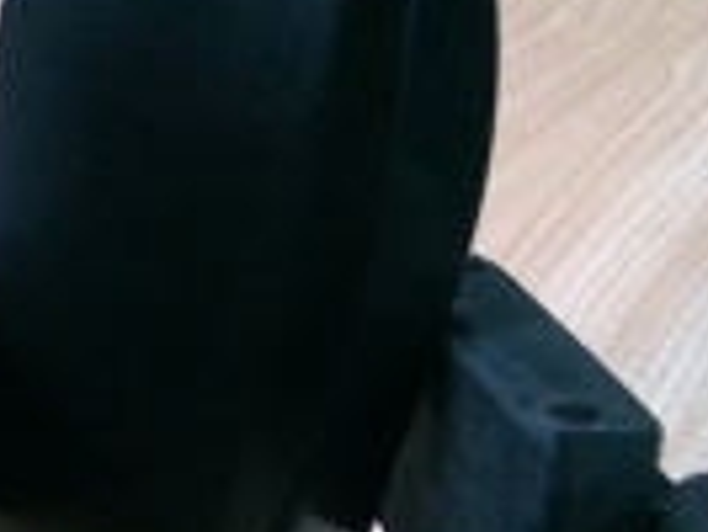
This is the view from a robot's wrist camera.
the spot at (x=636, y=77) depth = 48.6 cm
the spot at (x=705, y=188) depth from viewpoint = 43.1 cm
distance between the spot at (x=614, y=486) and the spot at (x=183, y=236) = 3.0 cm
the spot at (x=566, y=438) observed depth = 7.5 cm
